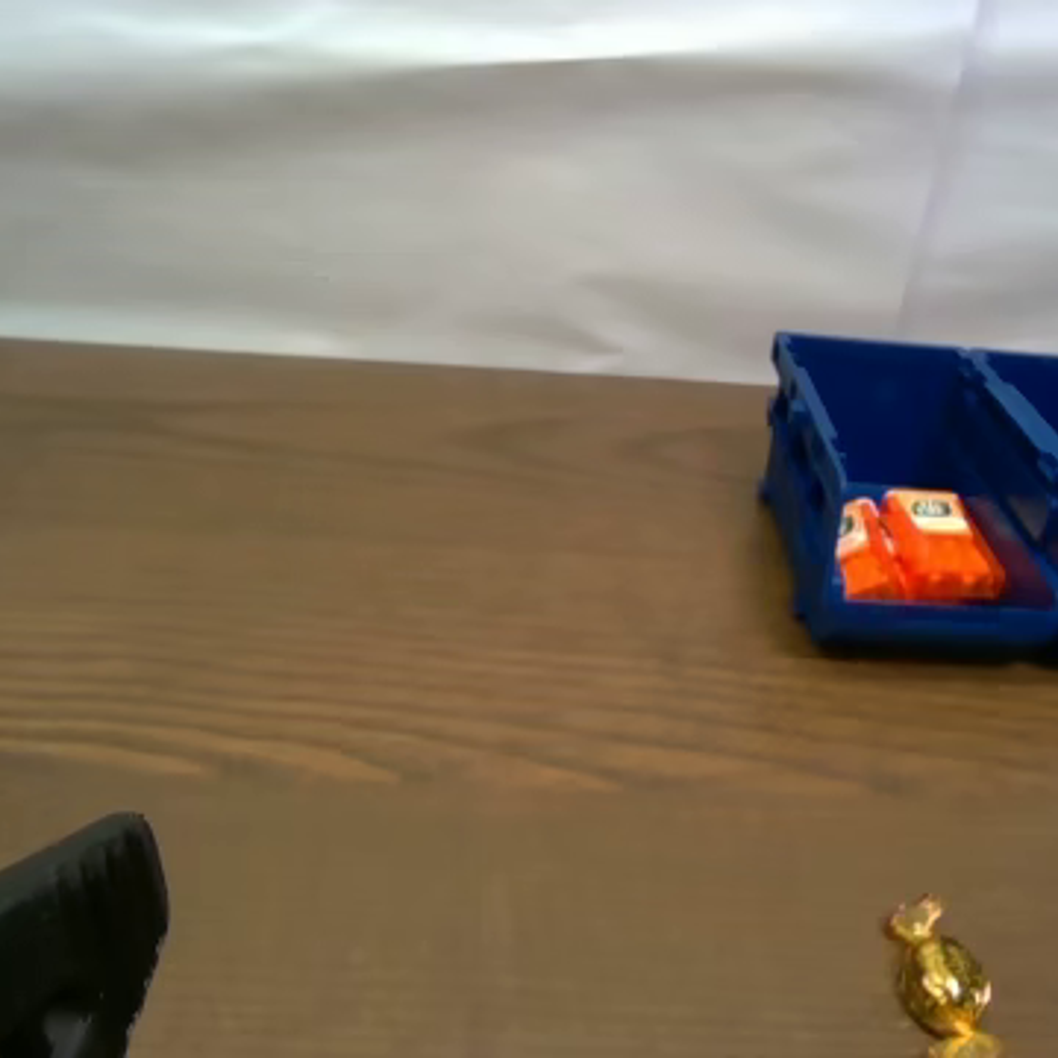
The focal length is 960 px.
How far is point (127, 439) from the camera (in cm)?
49.5
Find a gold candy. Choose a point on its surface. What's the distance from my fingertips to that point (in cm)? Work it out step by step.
Where the fingertips would meet: pixel (604, 884), depth: about 9.6 cm
Gold candy: pixel (938, 971), depth: about 25.8 cm
Ahead = object depth - fingertip depth = 25.8 - 9.6 = 16.2 cm
Right of the fingertips: about 9.2 cm
Down from the fingertips: about 8.4 cm
Straight-line distance = sqrt(ahead^2 + right^2 + down^2) = sqrt(16.2^2 + 9.2^2 + 8.4^2) = 20.4 cm
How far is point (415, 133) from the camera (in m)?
0.526
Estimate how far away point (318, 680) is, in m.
0.354
